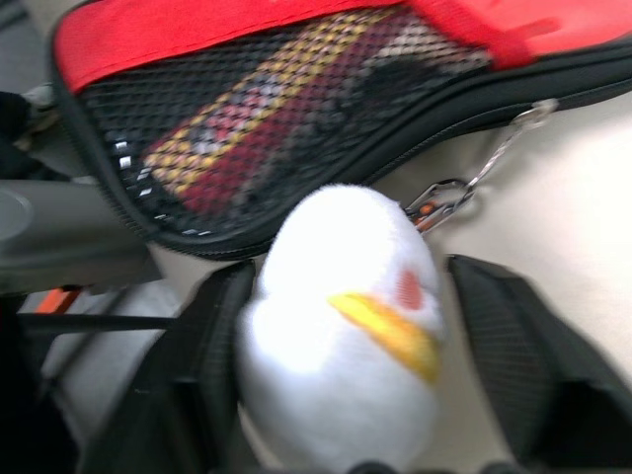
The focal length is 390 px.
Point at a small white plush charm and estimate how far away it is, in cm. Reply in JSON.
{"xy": [341, 340], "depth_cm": 7.1}
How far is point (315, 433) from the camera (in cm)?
6.9
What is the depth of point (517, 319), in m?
0.073
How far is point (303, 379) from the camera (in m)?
0.070
